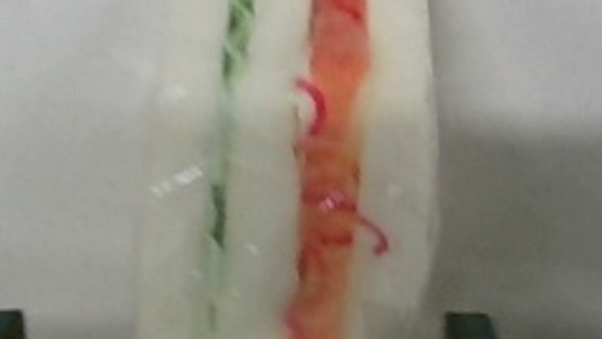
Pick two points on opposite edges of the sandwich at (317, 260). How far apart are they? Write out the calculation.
Physical size ≈ 4.5 cm
Edge pixels: (141, 248), (431, 268)
Apparent size = √((431 − 141)² + (268 − 248)²) = 291 px
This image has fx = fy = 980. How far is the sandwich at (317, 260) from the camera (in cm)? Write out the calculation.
Distance from the camera = focal length × physical size ÷ apparent size = 980 × 4.5 ÷ 291 = 15.2 cm
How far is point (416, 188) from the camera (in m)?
0.156
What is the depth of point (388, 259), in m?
0.151
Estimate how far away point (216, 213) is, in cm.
15.2
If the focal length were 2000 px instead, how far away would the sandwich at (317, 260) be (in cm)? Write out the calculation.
Distance from the camera = focal length × physical size ÷ apparent size = 2000 × 4.5 ÷ 291 = 30.9 cm
